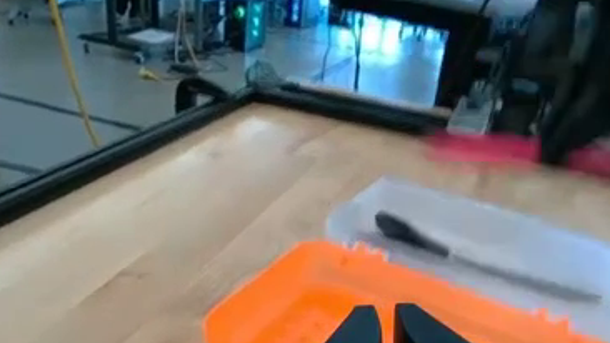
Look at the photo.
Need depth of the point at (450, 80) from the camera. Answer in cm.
Roughly 109.4 centimetres.
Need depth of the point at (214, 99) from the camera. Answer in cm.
Roughly 75.4 centimetres.
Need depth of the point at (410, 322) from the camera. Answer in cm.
Roughly 9.2 centimetres.
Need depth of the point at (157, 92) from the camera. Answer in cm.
Roughly 372.9 centimetres.
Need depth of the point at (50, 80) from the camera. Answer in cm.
Roughly 370.1 centimetres.
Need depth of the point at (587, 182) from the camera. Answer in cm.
Roughly 65.5 centimetres.
